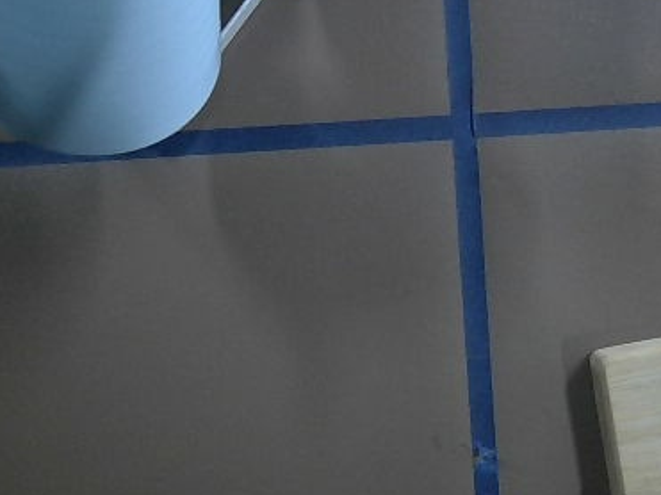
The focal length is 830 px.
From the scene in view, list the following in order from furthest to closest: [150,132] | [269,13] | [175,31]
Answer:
[269,13], [150,132], [175,31]

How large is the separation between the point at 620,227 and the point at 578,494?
110 mm

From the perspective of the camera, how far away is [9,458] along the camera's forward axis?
0.335 meters

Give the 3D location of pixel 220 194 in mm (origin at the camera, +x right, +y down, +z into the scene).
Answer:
(-43, -21, 331)

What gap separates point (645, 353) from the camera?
0.318 meters

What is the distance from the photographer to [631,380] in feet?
1.041

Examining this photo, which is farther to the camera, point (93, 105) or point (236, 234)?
point (236, 234)

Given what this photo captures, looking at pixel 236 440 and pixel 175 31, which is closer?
pixel 175 31

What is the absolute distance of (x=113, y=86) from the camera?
0.210 m

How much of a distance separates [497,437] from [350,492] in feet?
0.208

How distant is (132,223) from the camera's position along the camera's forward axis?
33.2cm

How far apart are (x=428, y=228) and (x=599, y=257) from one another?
0.070 meters

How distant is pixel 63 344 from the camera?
333 mm

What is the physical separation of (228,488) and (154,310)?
7.7 cm

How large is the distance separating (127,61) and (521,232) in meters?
0.181

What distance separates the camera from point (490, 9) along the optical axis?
0.327m

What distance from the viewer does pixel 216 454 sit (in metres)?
0.334

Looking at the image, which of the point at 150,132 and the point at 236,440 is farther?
the point at 236,440

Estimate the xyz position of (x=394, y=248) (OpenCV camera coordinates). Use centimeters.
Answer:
(2.6, 0.0, 33.0)

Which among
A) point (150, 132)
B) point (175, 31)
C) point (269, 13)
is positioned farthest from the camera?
point (269, 13)

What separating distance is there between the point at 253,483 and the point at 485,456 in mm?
93

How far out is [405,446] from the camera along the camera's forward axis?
13.09 inches

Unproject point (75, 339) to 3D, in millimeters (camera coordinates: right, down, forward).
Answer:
(-100, 36, 333)
